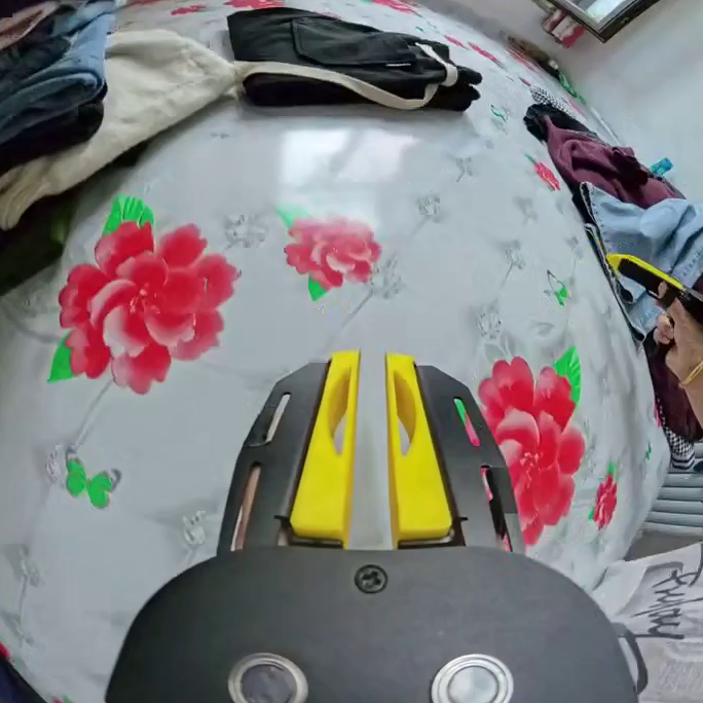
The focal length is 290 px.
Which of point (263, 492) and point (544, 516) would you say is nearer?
point (263, 492)

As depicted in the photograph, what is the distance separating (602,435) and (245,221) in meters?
0.464

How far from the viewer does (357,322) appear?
8.45 inches

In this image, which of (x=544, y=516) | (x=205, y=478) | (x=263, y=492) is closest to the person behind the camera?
(x=263, y=492)

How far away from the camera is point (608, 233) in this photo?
38.2 cm

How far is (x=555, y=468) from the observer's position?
23.9 centimetres

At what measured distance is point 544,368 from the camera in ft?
0.858

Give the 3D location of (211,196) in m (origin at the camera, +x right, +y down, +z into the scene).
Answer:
(-0.120, -0.129, 0.209)

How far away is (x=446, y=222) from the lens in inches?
10.74

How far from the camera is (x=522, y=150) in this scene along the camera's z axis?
0.393 m

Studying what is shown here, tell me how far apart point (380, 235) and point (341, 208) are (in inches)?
1.71

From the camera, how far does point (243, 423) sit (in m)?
0.175

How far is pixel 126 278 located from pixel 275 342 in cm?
12.7

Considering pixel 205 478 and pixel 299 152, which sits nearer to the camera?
pixel 205 478

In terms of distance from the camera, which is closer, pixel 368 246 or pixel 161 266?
pixel 161 266

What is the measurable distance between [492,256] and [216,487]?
326 millimetres

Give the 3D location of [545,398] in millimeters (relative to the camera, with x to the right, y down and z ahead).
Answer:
(198, 48, 253)

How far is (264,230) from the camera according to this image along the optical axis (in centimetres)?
21.5

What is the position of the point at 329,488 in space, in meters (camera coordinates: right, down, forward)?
(-0.006, 0.035, 0.070)

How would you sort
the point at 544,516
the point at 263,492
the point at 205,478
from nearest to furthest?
the point at 263,492
the point at 205,478
the point at 544,516

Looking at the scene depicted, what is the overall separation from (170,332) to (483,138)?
1.634 ft

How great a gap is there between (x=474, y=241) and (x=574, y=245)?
0.784ft

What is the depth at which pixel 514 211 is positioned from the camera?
0.320 m
